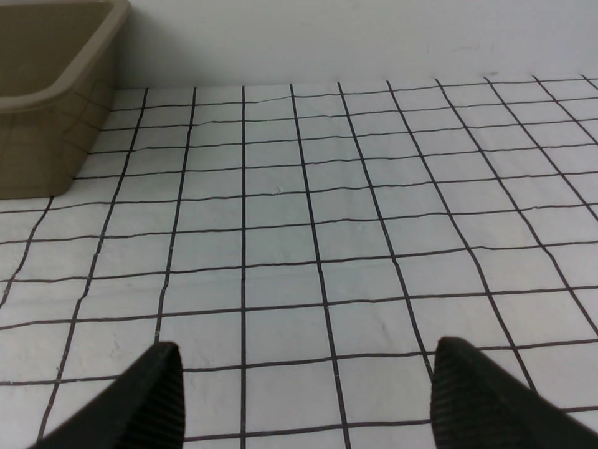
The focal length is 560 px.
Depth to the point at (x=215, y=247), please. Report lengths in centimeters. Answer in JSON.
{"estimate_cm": 37.6}
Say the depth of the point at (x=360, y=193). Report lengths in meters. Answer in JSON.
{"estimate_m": 0.425}
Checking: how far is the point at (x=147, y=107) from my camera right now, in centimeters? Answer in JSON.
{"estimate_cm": 55.1}
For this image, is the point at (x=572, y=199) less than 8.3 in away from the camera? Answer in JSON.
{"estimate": false}
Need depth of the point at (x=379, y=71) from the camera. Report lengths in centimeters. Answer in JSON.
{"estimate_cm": 58.0}
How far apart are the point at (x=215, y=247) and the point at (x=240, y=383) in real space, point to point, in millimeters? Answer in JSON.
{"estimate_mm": 112}
